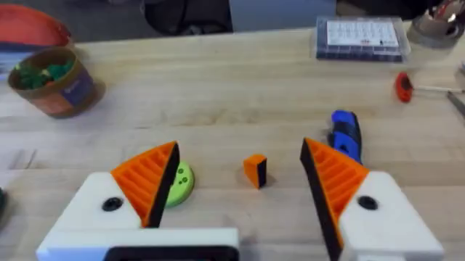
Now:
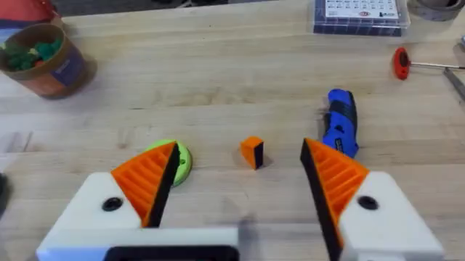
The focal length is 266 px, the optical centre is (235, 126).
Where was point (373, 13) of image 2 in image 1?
[373, 41]
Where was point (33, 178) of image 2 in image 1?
[32, 195]
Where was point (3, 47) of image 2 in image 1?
[17, 67]
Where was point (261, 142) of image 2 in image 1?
[265, 159]
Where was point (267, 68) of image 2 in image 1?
[270, 91]
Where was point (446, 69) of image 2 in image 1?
[449, 93]
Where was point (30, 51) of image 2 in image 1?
[42, 72]
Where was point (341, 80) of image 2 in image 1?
[344, 102]
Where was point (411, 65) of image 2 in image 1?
[414, 89]
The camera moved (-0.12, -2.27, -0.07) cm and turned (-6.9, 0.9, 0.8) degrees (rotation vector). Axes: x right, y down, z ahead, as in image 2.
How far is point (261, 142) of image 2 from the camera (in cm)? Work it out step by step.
Same point in image 1: (265, 159)
Lens distortion: small
Corrected for the turn = (265, 159) rotated by (6.9, -0.9, -0.8) degrees = (261, 126)
Parallax in y = 126 - 142 = -16 px
Pixels from centre = 126 - 126 = 0 px
Depth = (focal length × move down - pixels from centre × move ahead) / parallax = (266 × (-2.27) - 0 × (-0.07)) / (-16) = (-603.82 - 0) / (-16) = -603.82 / (-16) = 37.7 cm
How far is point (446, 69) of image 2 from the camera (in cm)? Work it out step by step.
Same point in image 1: (449, 93)
Lens distortion: small
Corrected for the turn = (449, 93) rotated by (6.9, -0.9, -0.8) degrees = (446, 57)
Parallax in y = 57 - 69 = -12 px
Pixels from centre = 57 - 126 = -69 px
Depth = (focal length × move down - pixels from centre × move ahead) / parallax = (266 × (-2.27) - (-69) × (-0.07)) / (-12) = (-603.82 - 4.83) / (-12) = -608.65 / (-12) = 50.7 cm
